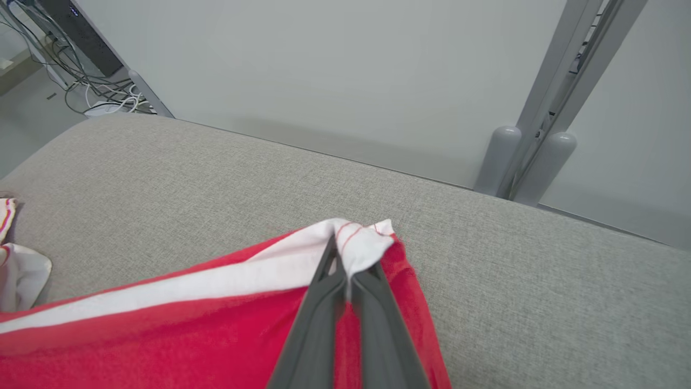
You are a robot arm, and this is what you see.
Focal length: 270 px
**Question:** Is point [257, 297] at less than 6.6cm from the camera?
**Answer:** no

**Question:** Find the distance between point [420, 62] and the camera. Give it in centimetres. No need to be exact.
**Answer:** 37

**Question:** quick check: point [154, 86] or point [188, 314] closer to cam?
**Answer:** point [188, 314]

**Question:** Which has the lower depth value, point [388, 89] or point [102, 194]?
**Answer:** point [102, 194]

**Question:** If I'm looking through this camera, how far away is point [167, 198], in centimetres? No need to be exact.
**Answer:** 24

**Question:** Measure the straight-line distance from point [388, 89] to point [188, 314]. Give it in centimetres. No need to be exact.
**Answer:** 41

